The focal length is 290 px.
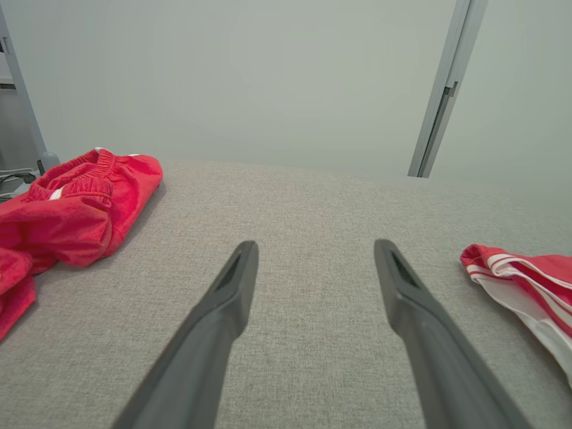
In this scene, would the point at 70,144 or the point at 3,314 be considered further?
the point at 70,144

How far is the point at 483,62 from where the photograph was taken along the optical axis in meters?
0.624

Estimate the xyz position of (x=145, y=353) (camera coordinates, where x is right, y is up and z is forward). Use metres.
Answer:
(-0.090, -0.090, 0.203)

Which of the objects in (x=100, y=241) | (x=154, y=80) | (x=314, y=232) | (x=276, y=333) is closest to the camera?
(x=276, y=333)

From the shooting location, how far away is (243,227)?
12.44 inches

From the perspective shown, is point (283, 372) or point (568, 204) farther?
point (568, 204)

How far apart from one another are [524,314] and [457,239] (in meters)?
0.113

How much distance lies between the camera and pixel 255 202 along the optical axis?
1.196 feet

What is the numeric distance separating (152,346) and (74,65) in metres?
0.749

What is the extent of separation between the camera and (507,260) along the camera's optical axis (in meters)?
0.216

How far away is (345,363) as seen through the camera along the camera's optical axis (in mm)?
196

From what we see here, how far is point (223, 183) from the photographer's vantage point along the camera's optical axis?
1.355ft

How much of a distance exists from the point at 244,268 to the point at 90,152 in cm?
40.0

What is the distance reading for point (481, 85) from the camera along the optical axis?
2.138ft

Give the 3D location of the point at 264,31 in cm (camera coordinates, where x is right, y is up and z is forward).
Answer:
(-4.7, 39.1, 62.7)

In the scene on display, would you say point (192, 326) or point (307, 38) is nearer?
point (192, 326)

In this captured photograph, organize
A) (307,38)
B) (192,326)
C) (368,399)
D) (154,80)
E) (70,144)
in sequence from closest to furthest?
1. (192,326)
2. (368,399)
3. (307,38)
4. (154,80)
5. (70,144)

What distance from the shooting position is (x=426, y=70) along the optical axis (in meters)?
0.636

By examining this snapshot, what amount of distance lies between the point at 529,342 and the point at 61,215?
362 mm

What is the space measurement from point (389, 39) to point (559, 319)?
62.7 cm

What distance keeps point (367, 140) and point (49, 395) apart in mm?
716

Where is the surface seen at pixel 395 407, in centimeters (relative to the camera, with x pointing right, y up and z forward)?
(6.7, -11.8, 17.6)

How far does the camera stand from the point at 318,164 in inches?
30.76
